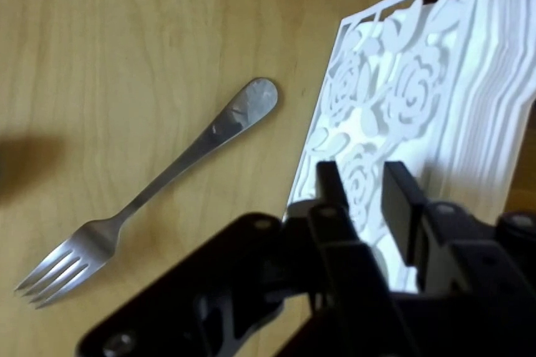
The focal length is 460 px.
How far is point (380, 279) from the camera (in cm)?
9.2
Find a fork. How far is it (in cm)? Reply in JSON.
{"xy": [82, 254], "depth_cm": 27.9}
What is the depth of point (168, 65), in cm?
29.9
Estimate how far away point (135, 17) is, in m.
0.29
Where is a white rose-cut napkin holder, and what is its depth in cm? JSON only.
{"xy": [440, 65], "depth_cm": 18.4}
